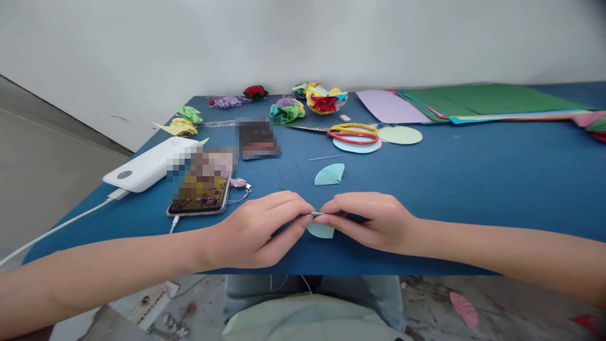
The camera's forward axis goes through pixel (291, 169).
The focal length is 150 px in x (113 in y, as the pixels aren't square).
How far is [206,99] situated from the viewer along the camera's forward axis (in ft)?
1.654

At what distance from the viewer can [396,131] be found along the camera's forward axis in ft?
1.080

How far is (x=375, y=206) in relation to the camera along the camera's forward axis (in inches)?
5.28

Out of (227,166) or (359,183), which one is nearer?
(359,183)

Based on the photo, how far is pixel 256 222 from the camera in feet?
0.407

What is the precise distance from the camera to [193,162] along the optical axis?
0.280 m

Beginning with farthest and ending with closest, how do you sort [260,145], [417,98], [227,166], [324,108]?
[417,98] > [324,108] > [260,145] > [227,166]

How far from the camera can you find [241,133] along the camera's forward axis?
13.60 inches

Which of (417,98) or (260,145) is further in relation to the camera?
(417,98)

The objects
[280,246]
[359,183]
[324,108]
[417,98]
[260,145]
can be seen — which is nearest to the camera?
[280,246]

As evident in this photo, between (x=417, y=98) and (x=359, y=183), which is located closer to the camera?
(x=359, y=183)

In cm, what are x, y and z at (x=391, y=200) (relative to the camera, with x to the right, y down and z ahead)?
(9.4, 3.8, 14.0)

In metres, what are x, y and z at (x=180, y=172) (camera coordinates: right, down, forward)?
(-0.195, 0.005, 0.265)

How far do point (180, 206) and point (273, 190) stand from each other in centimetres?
13.3

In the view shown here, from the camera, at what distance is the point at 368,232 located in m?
0.142

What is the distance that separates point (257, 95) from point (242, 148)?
0.946 feet

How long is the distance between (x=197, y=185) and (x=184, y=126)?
20.4 cm

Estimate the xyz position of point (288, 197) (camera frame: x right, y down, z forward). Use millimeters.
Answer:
(-3, 36, 152)

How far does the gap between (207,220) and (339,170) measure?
0.218 m

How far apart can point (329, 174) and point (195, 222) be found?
213 millimetres

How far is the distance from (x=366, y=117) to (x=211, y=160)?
380mm

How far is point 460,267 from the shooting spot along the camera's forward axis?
0.147m

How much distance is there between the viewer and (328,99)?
33.7cm
